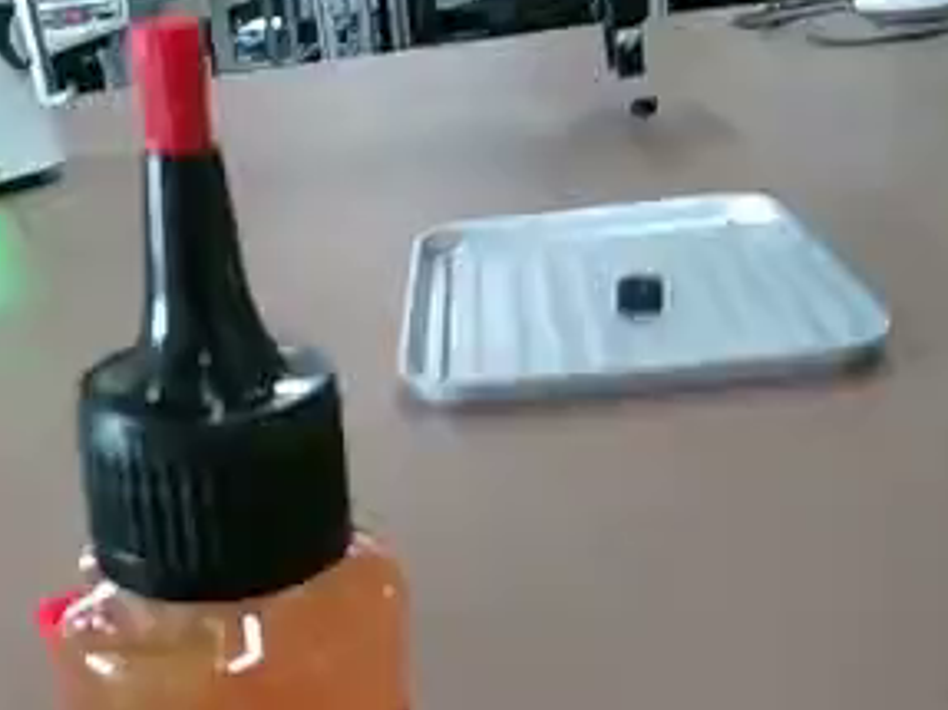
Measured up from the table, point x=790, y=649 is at 0.0 cm.
